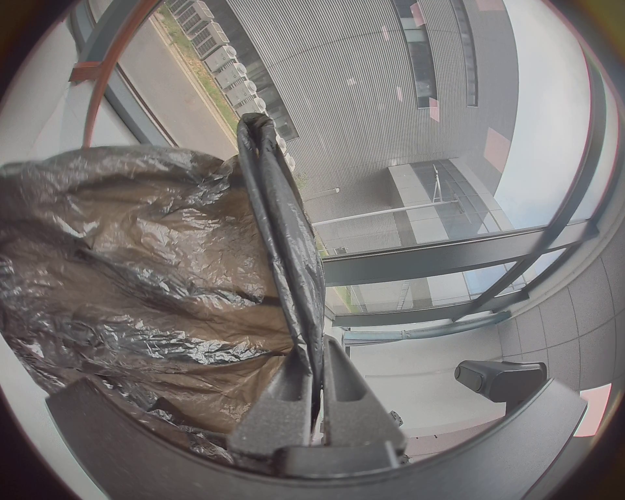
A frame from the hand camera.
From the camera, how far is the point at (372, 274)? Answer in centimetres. 89.3 centimetres.
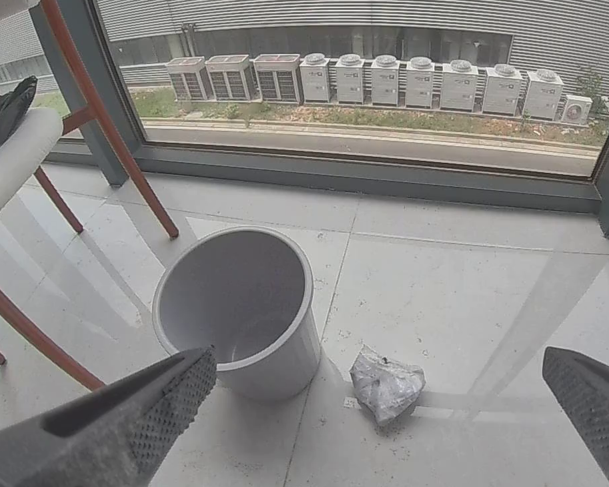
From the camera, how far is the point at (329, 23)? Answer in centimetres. 61.8 centimetres.
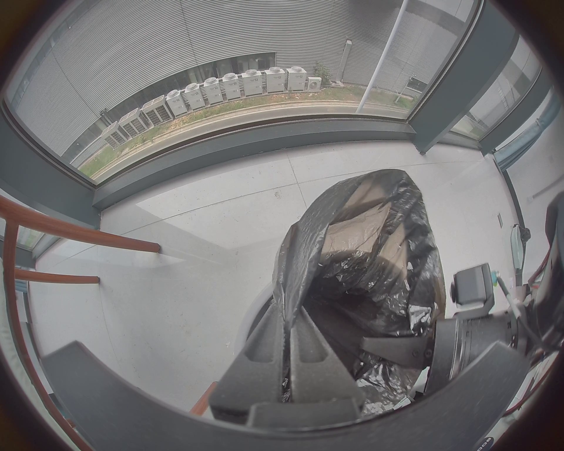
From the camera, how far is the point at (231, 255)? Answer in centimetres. 38.3 centimetres.
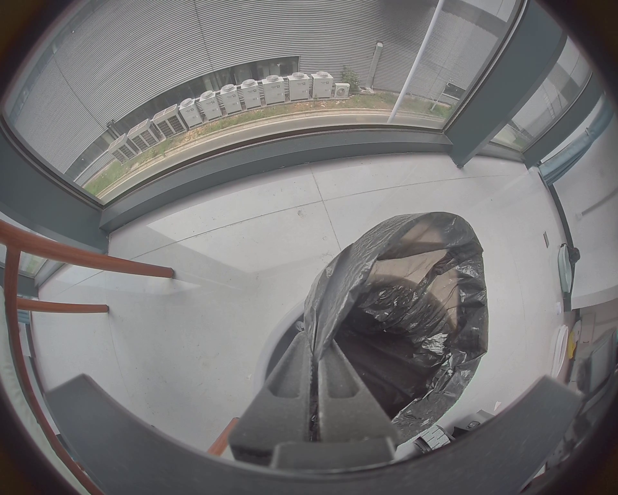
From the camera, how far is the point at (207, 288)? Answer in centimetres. 37.4 centimetres.
